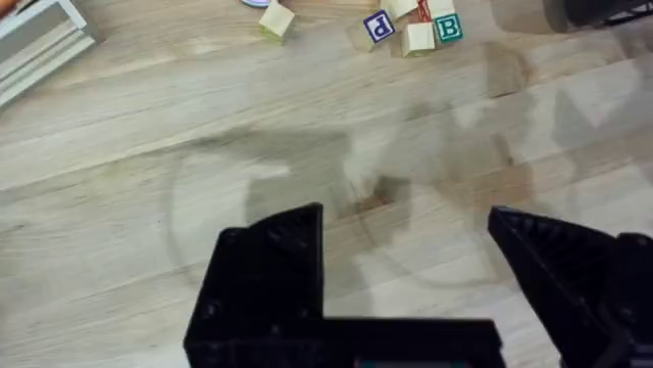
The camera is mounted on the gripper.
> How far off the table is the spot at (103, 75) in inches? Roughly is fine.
Approx. 0 in.
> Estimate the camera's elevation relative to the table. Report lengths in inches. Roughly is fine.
Approx. 18 in.
